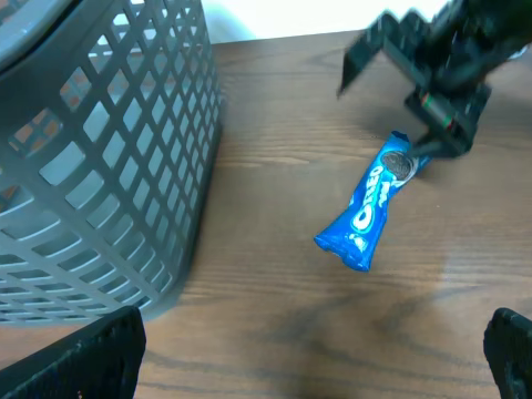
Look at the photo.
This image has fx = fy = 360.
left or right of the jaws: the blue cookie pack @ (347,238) Looks like right.
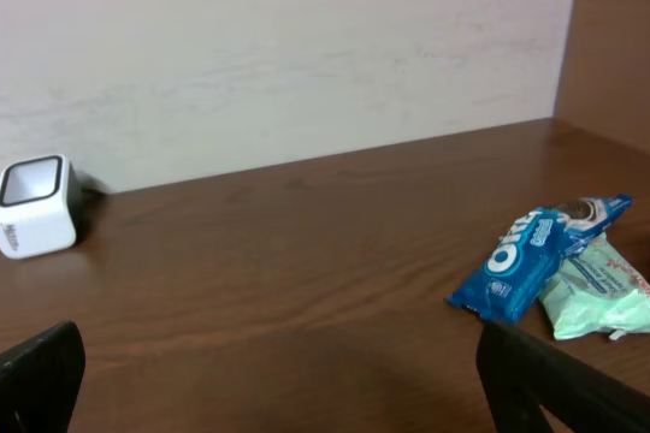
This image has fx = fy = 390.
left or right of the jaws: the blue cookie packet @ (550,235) Looks like right.
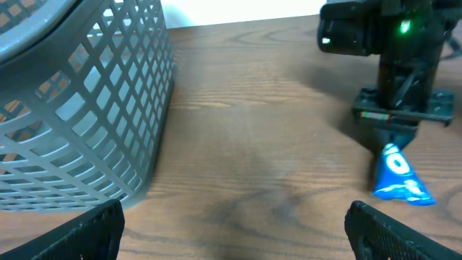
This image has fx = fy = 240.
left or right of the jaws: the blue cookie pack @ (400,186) Looks like right.
